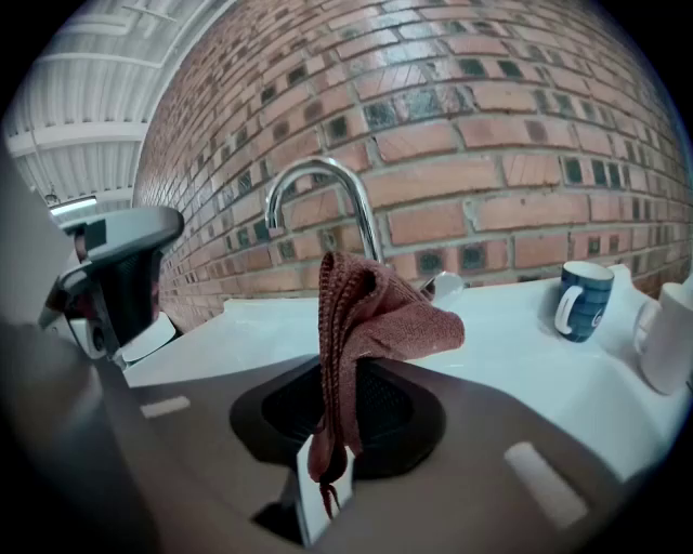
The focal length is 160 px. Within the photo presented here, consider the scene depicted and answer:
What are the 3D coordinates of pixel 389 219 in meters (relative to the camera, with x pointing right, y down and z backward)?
(0.068, -0.085, -0.238)

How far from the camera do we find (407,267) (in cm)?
24.9

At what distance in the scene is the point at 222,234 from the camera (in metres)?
0.40

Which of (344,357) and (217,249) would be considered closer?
(344,357)

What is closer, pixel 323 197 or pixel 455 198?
pixel 455 198

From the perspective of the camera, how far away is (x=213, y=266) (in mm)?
467

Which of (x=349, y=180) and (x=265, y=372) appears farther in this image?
(x=349, y=180)

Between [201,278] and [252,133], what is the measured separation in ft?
1.86

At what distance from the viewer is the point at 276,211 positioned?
206mm

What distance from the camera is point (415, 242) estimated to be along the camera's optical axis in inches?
9.20

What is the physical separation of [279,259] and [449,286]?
1.082 feet

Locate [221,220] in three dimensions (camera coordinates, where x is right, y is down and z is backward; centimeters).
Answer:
(-34.8, -15.3, -38.5)

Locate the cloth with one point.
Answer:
(373,307)

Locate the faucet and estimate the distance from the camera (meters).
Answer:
(361, 207), 0.173 meters

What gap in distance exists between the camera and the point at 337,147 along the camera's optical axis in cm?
22.8

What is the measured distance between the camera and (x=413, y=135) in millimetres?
184

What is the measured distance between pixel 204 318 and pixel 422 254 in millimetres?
978

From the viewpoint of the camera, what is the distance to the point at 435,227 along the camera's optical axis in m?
0.22

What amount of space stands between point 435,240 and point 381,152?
15.6 cm
